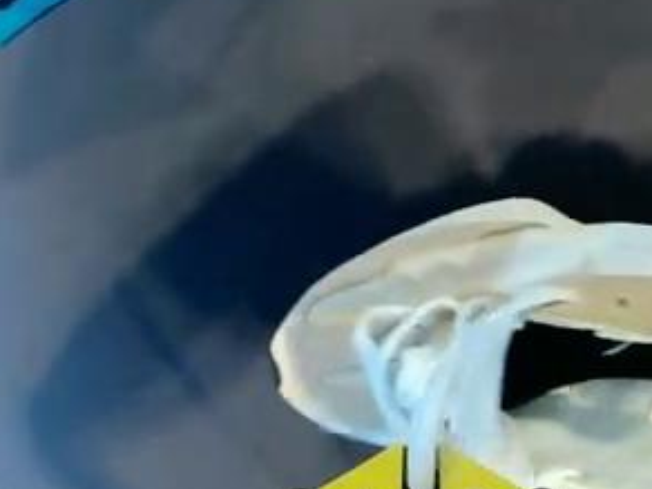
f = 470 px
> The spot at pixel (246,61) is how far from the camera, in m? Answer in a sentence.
In this image, the depth of the spot at pixel (246,61) is roughly 0.268 m.
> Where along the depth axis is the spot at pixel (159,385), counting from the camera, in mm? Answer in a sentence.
In this image, the depth of the spot at pixel (159,385) is roughly 319 mm.
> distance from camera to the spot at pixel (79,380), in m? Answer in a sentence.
Seen from the camera, the spot at pixel (79,380) lies at a depth of 0.360 m.
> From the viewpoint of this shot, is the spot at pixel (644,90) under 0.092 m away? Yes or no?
no
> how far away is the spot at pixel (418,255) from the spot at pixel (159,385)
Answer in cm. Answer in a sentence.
A straight line from the spot at pixel (159,385) to the spot at pixel (418,255) would be 22.7 cm long.
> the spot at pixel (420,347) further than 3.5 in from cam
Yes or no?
yes
